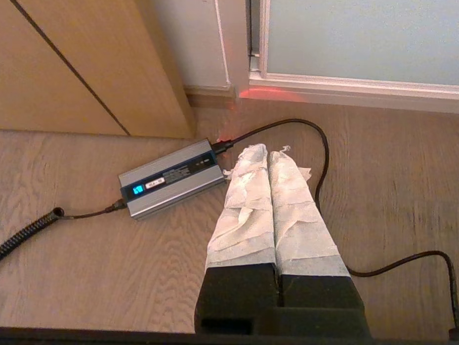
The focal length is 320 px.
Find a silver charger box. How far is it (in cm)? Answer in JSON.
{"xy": [171, 179], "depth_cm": 71.7}
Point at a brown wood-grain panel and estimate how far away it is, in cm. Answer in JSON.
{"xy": [40, 57], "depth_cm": 52.1}
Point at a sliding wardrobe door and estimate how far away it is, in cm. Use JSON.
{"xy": [400, 33], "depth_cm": 60.3}
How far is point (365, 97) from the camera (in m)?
0.781
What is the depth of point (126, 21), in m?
0.433
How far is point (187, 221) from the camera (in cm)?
73.9
